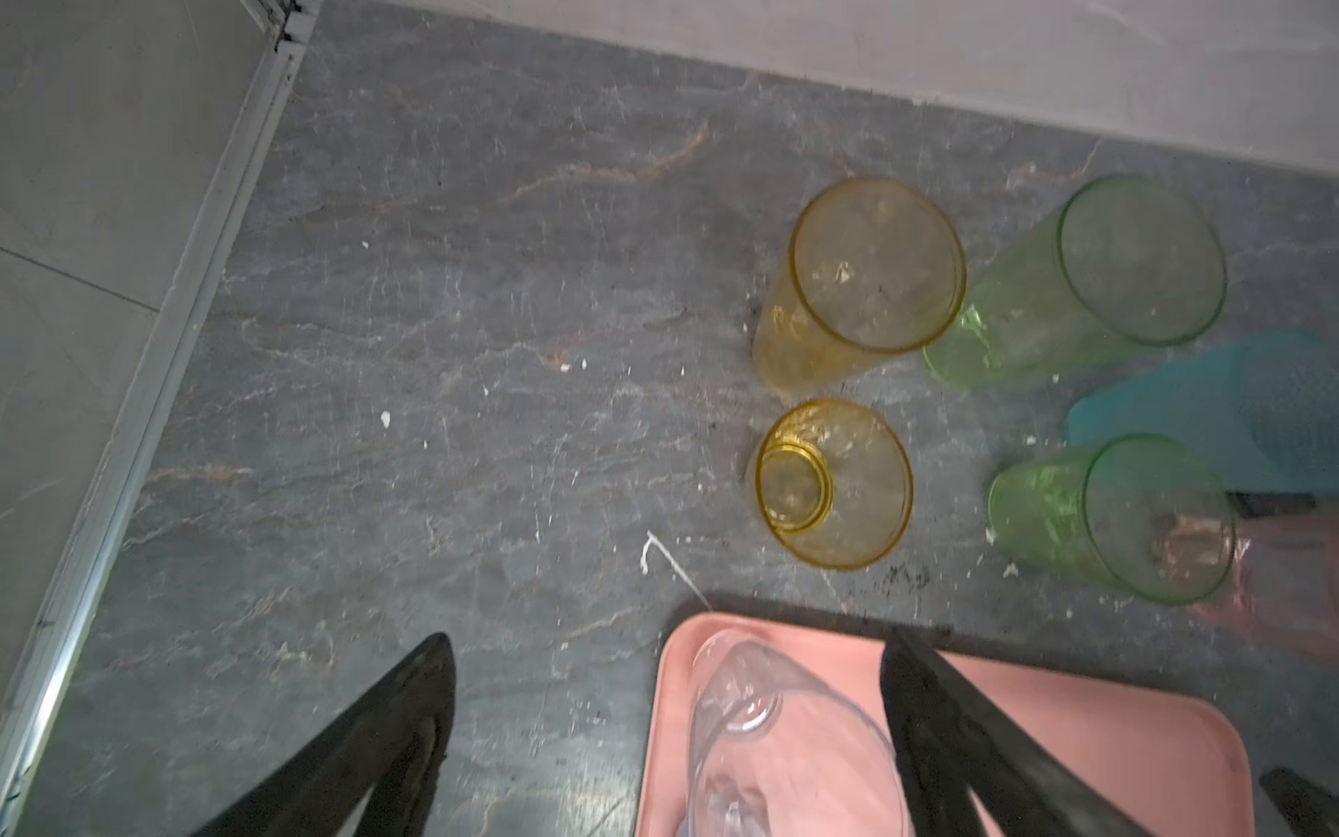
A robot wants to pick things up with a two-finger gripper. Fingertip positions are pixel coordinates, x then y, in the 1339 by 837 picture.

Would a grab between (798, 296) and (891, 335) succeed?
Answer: No

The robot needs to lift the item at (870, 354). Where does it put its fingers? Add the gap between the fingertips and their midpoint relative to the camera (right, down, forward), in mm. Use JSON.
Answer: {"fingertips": [[764, 280], [925, 352]], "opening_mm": 90, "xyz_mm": [91, -40, 245]}

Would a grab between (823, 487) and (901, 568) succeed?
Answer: Yes

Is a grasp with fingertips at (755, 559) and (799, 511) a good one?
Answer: Yes

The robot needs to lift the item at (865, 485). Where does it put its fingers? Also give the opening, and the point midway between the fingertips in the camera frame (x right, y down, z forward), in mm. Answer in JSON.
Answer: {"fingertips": [[740, 439], [837, 579]], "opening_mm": 90, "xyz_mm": [68, 59, 269]}

